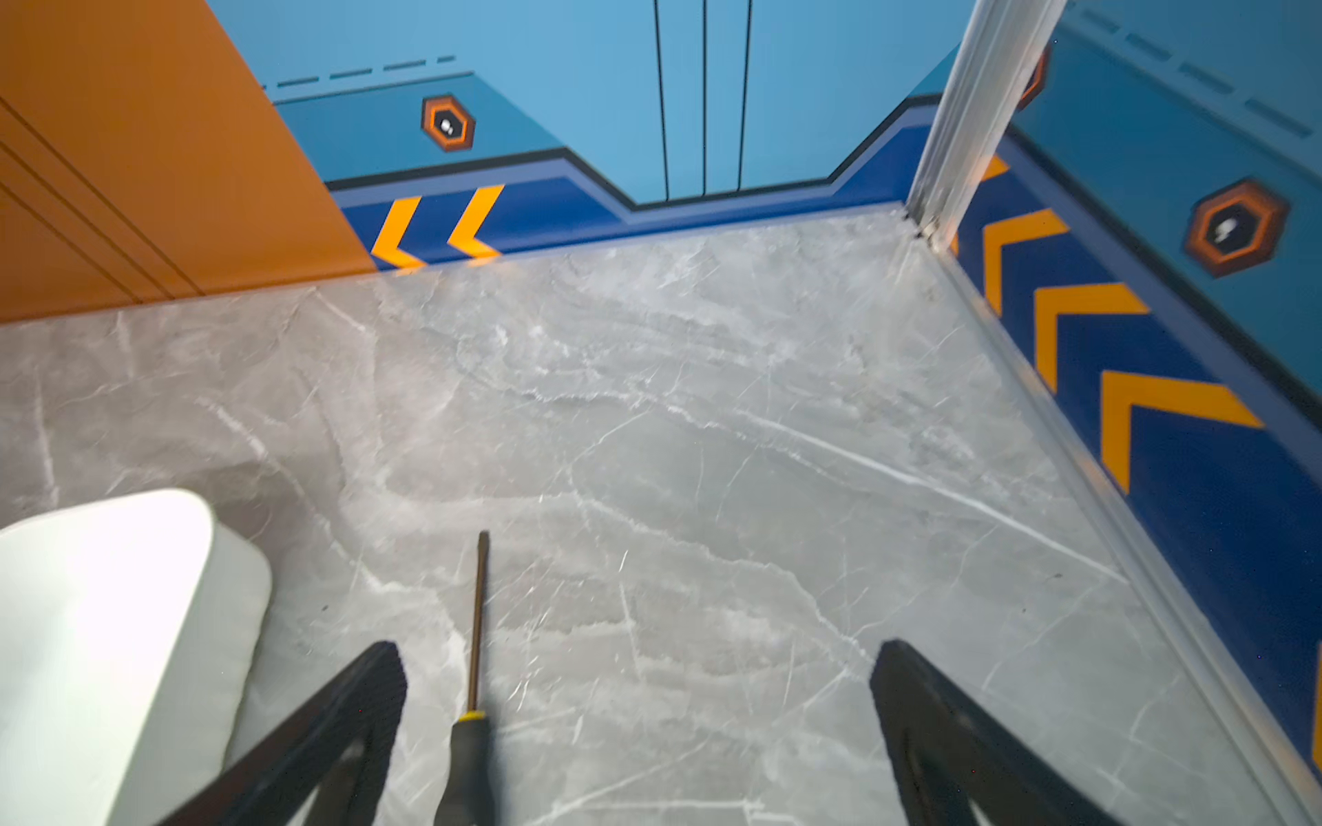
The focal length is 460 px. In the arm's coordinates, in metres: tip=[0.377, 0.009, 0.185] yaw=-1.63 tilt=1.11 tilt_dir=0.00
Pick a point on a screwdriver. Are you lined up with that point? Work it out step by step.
Screwdriver: pixel (475, 738)
Where the gripper would land if lowered vertically: (682, 727)
Gap right in the picture ~ -0.102 m
Gap up in the picture ~ -0.004 m
Picture right, in the arm's axes = (cos(yaw), sin(yaw)) = (cos(-1.63), sin(-1.63)) = (-0.059, -0.998)
Picture up, in the arm's axes = (-sin(yaw), cos(yaw)) = (0.998, -0.059)
Move = gap right * picture right + gap up * picture up = -0.102 * (-0.059, -0.998) + (-0.004) * (0.998, -0.059) = (0.002, 0.102) m
New position = tip + move = (0.377, 0.009) + (0.002, 0.102) = (0.379, 0.111) m
Length of the move = sqrt(0.002**2 + 0.102**2) = 0.102 m
Lined up (within 0.02 m)? 0.102 >= 0.02, so no
